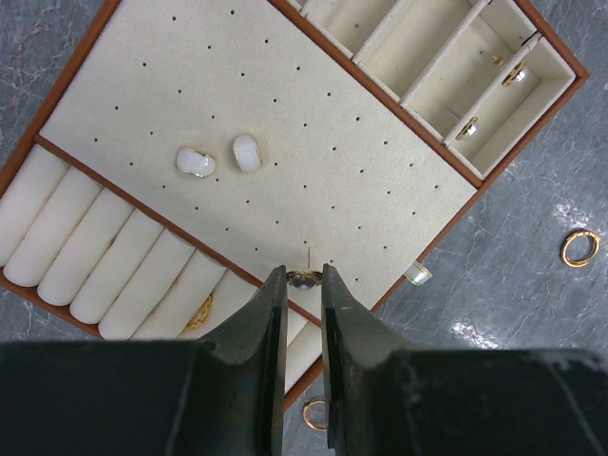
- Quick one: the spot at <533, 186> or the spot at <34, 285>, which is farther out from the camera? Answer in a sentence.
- Checking the spot at <34, 285> against the spot at <533, 186>, the farther from the camera turns out to be the spot at <533, 186>.
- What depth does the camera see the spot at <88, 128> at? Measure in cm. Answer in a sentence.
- The spot at <88, 128> sits 13.9 centimetres from the camera.
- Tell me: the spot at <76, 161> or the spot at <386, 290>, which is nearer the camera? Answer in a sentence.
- Between the spot at <76, 161> and the spot at <386, 290>, the one closer to the camera is the spot at <76, 161>.
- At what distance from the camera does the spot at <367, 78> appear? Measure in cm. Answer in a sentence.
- The z-distance from the camera to the spot at <367, 78> is 14.3 centimetres.
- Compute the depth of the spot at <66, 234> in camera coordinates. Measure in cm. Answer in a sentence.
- From the viewpoint of this photo, the spot at <66, 234> is 15.1 centimetres away.
